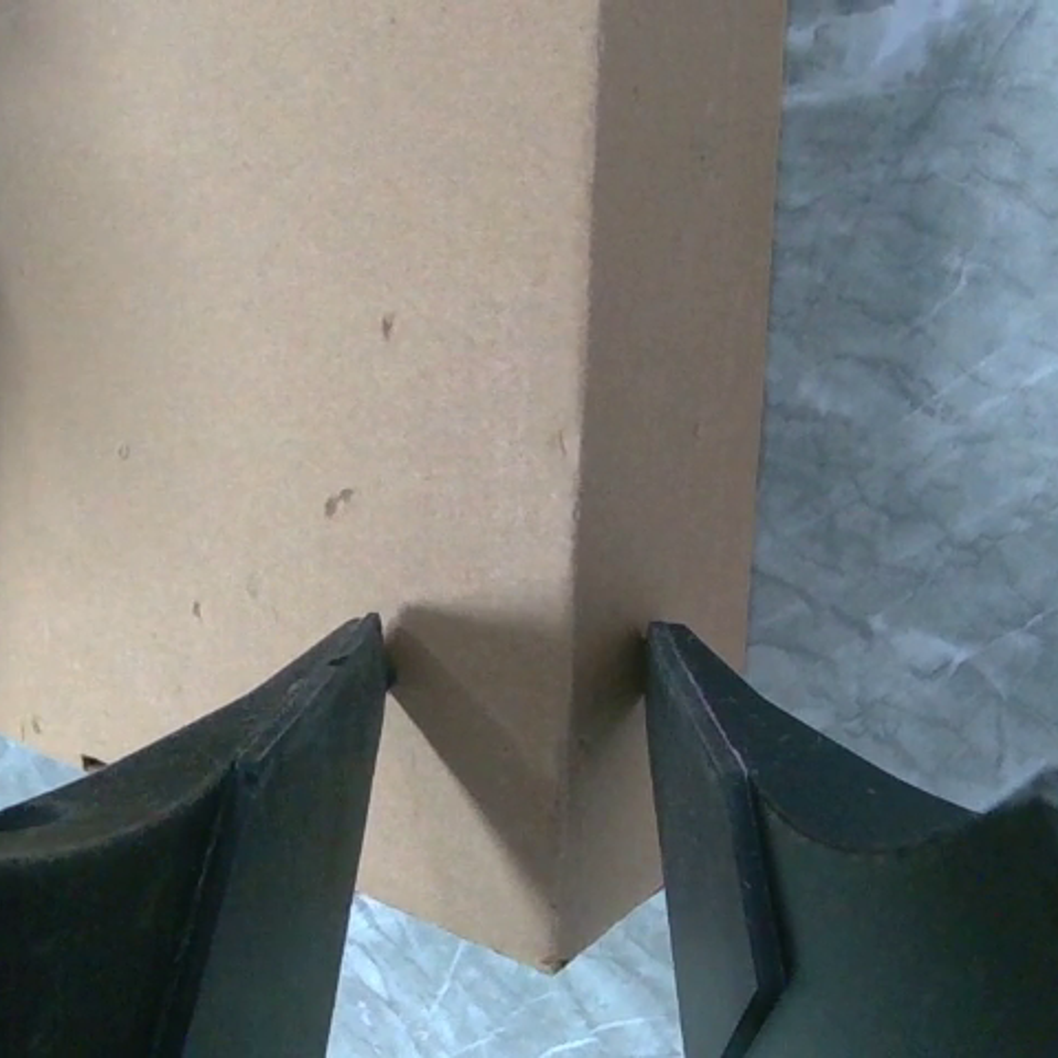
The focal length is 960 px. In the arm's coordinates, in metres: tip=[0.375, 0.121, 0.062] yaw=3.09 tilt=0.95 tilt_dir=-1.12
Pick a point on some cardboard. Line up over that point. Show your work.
Cardboard: at (344, 243)
Going straight down, the gripper lands at: (516, 644)
Gap right in the picture ≈ -0.024 m
Gap up in the picture ≈ 0.062 m
Picture right, in the arm's axes = (cos(yaw), sin(yaw)) = (cos(3.09), sin(3.09)) = (-0.999, 0.052)
Picture up, in the arm's axes = (-sin(yaw), cos(yaw)) = (-0.052, -0.999)
Move = gap right × picture right + gap up × picture up = -0.024 × (-0.999, 0.052) + 0.062 × (-0.052, -0.999) = (0.021, -0.063) m
Target = tip + move = (0.375, 0.121) + (0.021, -0.063) = (0.396, 0.058) m
Length of the move = √(0.021² + (-0.063)²) = 0.066 m
Lined up to begin with (within 0.02 m)? 0.066 ≥ 0.02, so no
